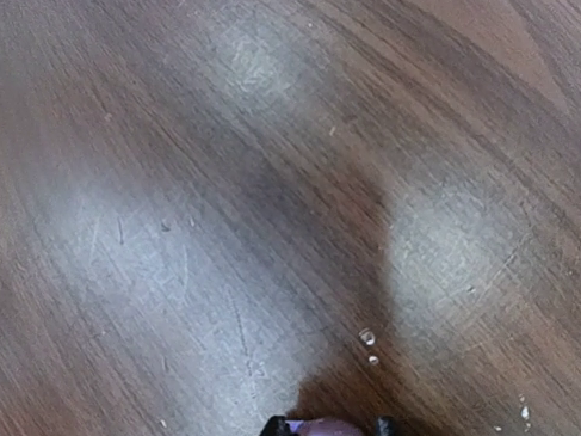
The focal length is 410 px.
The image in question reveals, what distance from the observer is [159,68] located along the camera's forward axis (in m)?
0.12

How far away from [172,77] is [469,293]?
106 mm

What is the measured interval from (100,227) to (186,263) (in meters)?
0.03

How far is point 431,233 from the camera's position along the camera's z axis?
97 millimetres

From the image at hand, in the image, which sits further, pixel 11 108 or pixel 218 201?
pixel 11 108

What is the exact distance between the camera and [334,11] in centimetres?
10.8

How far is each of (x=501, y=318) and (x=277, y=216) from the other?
0.211 ft

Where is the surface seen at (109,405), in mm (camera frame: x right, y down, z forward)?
(-60, 61, 114)

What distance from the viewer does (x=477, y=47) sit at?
3.85 inches

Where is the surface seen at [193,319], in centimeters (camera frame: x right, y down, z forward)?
(-2.7, 2.8, 10.9)

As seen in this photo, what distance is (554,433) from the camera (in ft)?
0.28

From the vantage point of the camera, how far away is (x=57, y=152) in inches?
4.95

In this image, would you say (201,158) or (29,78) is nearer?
(201,158)

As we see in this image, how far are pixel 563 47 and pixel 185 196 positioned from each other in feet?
0.39

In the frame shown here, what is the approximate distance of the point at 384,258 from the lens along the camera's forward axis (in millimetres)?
99

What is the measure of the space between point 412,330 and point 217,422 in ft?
0.20

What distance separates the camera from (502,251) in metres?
0.09

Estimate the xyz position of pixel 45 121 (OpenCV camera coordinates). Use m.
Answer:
(-0.091, -0.035, 0.129)

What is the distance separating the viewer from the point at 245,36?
113 mm

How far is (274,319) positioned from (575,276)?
8.1 centimetres

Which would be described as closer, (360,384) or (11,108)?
(360,384)
